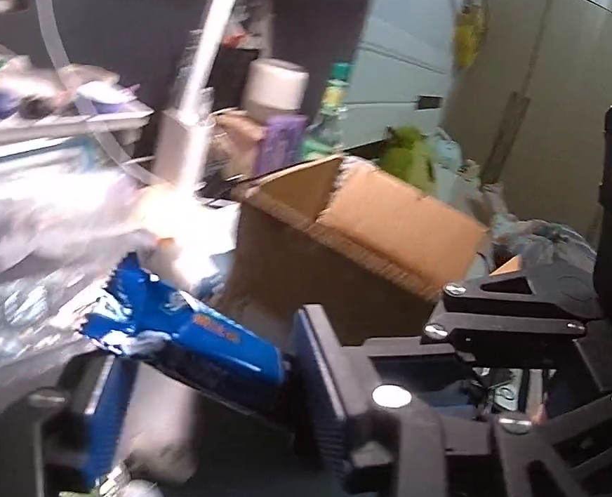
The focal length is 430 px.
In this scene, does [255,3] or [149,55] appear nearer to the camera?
[149,55]

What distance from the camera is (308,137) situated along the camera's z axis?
0.602 meters

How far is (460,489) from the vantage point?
7.6cm

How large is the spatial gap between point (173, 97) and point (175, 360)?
56.3cm

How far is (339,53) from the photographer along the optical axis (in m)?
0.650

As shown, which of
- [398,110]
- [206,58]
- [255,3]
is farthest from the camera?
[398,110]

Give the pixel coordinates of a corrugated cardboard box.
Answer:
[353,234]

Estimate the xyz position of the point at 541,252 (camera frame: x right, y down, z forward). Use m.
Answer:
(0.914, 0.037, 1.480)

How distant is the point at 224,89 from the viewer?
0.664 m

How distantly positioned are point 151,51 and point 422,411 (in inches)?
25.03

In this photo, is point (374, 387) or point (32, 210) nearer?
point (374, 387)

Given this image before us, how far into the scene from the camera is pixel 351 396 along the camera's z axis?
88mm

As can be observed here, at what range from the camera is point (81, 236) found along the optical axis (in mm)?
348

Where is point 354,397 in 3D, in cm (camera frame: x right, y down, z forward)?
(1.1, 3.2, 8.8)

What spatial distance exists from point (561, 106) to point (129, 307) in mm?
2928

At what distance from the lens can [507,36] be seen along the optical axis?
7.661 ft

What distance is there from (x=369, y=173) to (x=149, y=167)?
11.99 inches

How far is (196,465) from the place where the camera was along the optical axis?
28.1 centimetres
